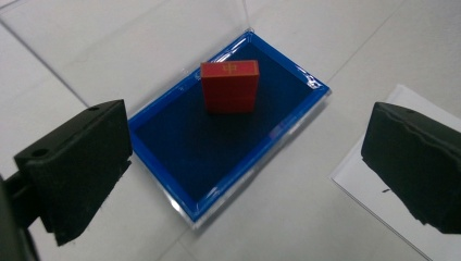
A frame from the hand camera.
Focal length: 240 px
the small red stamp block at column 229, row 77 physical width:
3.2 cm
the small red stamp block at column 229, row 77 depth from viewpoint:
13.1 cm
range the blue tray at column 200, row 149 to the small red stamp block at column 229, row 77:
5.3 cm
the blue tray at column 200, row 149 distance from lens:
15.7 cm
